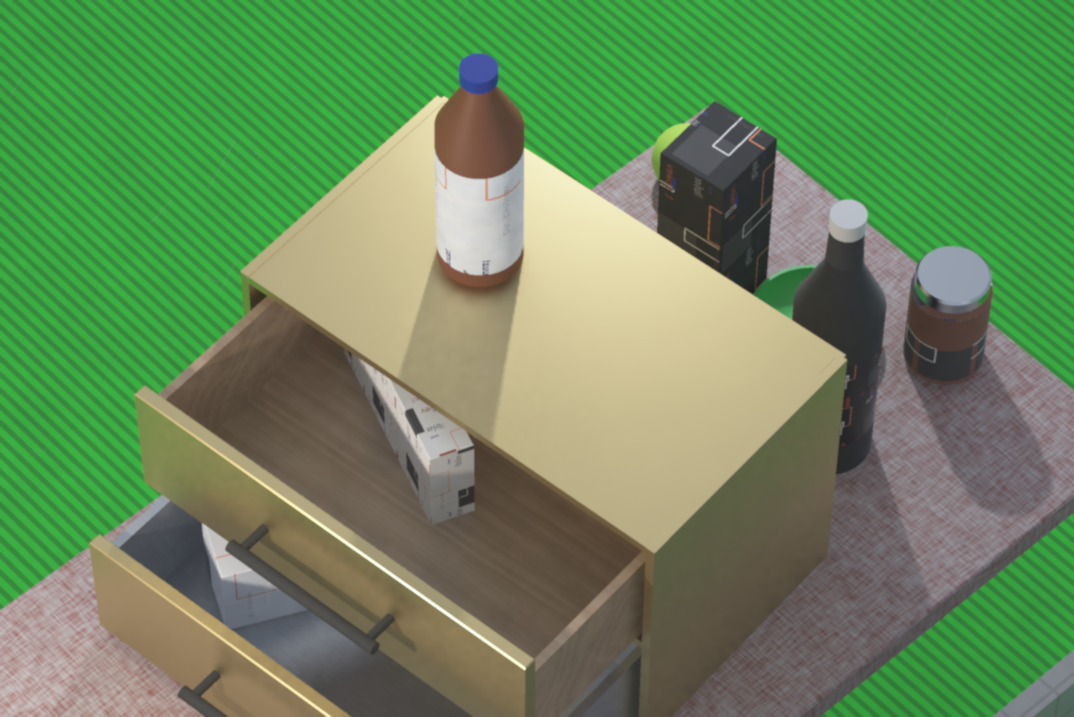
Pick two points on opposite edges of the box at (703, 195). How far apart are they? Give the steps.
Real size ~ 10.0 cm
Edge pixels: (659, 192), (772, 200)
Size in the image = sqrt((772 - 659)**2 + (200 - 192)**2) = 113 px
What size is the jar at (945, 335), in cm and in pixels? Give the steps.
Real size ~ 12.4 cm
Edge pixels: (939, 384), (957, 246)
Size in the image = sqrt((957 - 939)**2 + (384 - 246)**2) = 139 px
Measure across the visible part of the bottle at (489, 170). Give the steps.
Real size ~ 6.9 cm
Edge pixels: (435, 170), (523, 170)
Size in the image = 523 - 435 = 88 px
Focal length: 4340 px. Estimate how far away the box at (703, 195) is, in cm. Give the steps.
Distance = focal length * real size / size in the image = 4340 * 10.0 / 113 = 384.1 cm
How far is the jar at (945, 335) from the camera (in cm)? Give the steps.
Distance = focal length * real size / size in the image = 4340 * 12.4 / 139 = 387.2 cm
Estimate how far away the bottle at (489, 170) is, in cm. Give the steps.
Distance = focal length * real size / size in the image = 4340 * 6.9 / 88 = 340.3 cm
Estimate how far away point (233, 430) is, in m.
3.507
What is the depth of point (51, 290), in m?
4.569
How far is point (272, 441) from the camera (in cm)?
350.0
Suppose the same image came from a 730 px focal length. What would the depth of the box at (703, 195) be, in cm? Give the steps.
Distance = focal length * real size / size in the image = 730 * 10.0 / 113 = 64.6 cm
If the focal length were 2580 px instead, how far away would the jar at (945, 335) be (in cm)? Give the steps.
Distance = focal length * real size / size in the image = 2580 * 12.4 / 139 = 230.2 cm
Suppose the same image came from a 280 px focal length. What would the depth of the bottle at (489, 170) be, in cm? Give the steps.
Distance = focal length * real size / size in the image = 280 * 6.9 / 88 = 22.0 cm
